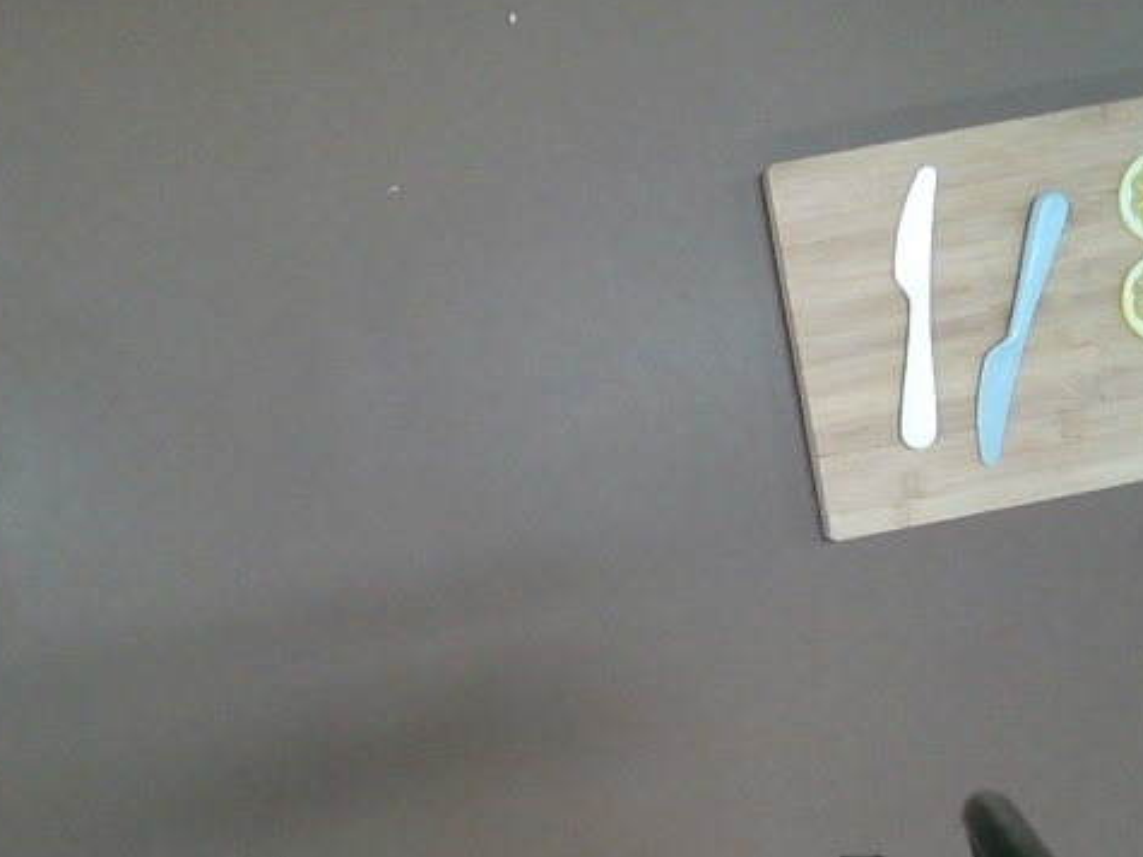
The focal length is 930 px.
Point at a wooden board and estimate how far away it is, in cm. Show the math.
Pixel: (1112, 408)
Endpoints: (1016, 122), (1082, 489)
Size in the image = sqrt((1082 - 1016)^2 + (489 - 122)^2) = 373 px
Physical size: about 23.6 cm
Depth = focal length * physical size / size in the image = 930 * 23.6 / 373 = 58.8 cm
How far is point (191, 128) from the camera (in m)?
0.564
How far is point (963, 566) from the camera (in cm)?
61.3
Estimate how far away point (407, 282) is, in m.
0.579
